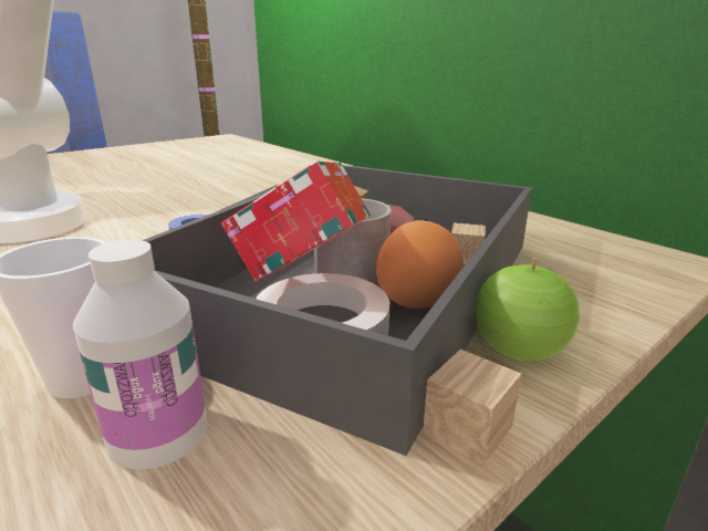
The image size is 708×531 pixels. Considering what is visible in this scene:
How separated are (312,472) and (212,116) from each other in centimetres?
182.7

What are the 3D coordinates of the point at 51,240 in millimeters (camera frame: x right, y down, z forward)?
(-214, -18, 339)

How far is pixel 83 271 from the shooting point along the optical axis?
0.300 meters

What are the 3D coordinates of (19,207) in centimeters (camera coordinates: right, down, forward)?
(-41.8, -7.3, 59.9)

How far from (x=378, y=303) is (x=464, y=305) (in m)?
0.080

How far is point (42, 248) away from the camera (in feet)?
1.106

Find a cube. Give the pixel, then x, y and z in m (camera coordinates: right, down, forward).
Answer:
(471,405), at (0.067, 0.079, 0.271)

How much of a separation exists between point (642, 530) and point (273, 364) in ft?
2.864

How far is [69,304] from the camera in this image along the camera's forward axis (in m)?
0.301

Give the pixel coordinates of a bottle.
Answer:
(139,358)

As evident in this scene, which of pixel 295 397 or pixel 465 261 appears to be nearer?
pixel 295 397

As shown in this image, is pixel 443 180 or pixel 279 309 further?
pixel 443 180

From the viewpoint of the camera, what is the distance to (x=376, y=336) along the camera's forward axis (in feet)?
0.879

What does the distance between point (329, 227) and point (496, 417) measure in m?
0.181

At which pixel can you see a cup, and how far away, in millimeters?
[50, 306], 296 millimeters

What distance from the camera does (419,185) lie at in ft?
2.034

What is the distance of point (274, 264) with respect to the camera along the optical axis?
38.6cm

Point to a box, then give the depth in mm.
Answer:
[295,218], 374 mm

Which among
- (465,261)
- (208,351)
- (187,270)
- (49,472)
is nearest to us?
(49,472)

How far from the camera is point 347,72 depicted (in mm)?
1107

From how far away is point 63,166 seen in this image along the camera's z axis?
98.9 cm
